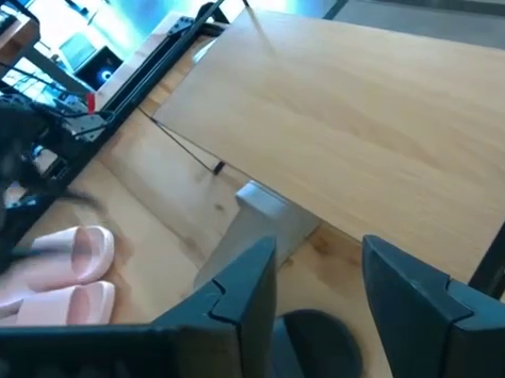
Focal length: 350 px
The plank @ x=396, y=137 is located 184 millimetres from the end effector's fingertips.
